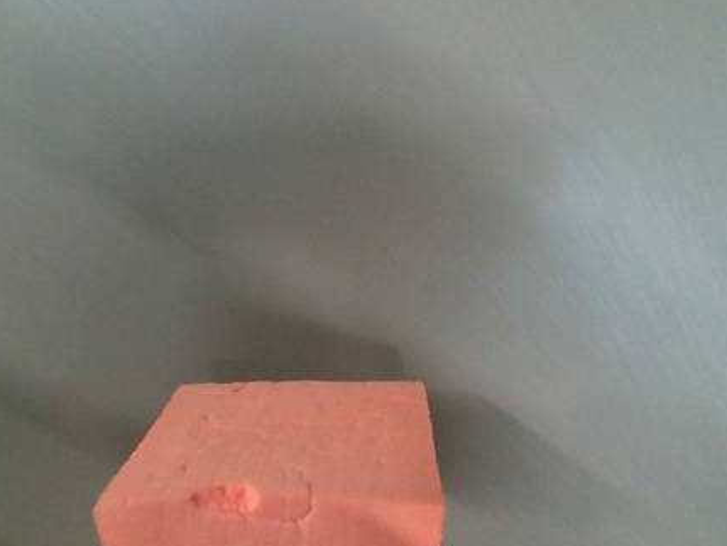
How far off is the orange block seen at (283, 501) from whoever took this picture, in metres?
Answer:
Close to 0.109 metres.
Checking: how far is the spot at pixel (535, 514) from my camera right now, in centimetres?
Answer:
About 19.1 centimetres from the camera.
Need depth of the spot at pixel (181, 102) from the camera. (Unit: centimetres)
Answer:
I'd say 19.2 centimetres.
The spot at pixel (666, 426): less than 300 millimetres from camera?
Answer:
Yes.
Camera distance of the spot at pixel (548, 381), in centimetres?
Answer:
Roughly 18.6 centimetres.
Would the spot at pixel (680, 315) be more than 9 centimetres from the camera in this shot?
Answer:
Yes.
